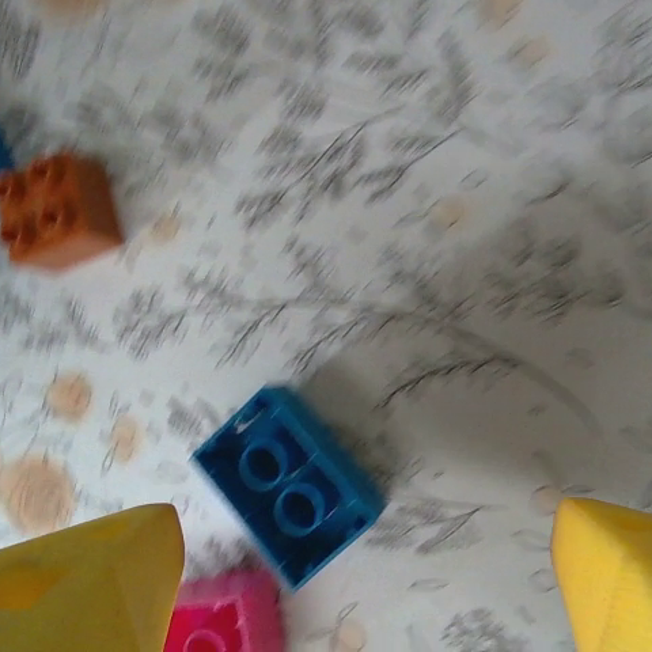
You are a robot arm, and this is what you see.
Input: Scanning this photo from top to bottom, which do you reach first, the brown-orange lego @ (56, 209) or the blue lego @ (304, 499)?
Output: the brown-orange lego
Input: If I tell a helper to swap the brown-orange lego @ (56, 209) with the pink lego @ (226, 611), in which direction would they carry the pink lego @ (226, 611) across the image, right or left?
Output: left
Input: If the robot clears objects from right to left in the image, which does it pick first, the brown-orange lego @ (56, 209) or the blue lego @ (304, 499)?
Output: the blue lego
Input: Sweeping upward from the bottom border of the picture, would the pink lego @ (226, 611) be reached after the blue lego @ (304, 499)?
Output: no
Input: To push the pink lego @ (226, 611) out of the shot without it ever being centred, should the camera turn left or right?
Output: right
